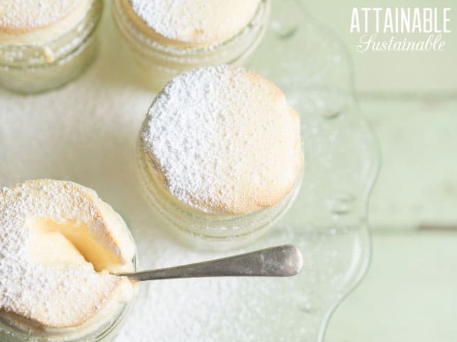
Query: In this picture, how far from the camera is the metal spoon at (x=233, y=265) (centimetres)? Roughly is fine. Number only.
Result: 43
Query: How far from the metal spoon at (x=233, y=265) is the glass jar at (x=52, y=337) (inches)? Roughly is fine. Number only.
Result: 3
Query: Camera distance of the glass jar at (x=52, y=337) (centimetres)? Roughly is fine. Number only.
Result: 43
